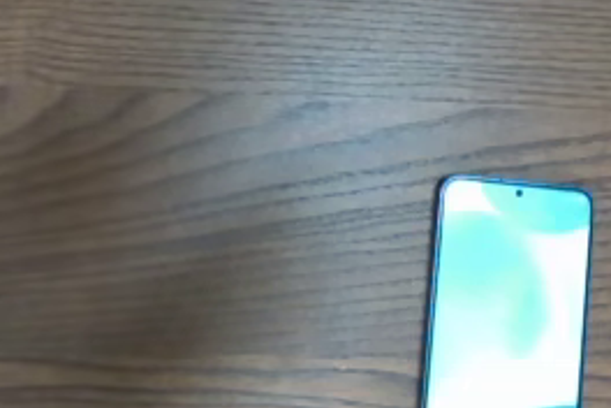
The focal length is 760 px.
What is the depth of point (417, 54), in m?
0.363
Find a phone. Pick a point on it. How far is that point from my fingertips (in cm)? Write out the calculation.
Where the fingertips would meet: at (290, 377), depth: about 9.5 cm
Phone: at (510, 279), depth: about 35.0 cm
Ahead = object depth - fingertip depth = 35.0 - 9.5 = 25.5 cm
Right of the fingertips: about 10.0 cm
Down from the fingertips: about 4.5 cm
Straight-line distance = sqrt(ahead^2 + right^2 + down^2) = sqrt(25.5^2 + 10.0^2 + 4.5^2) = 27.8 cm
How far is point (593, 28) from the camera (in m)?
0.373
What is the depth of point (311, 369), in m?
0.345
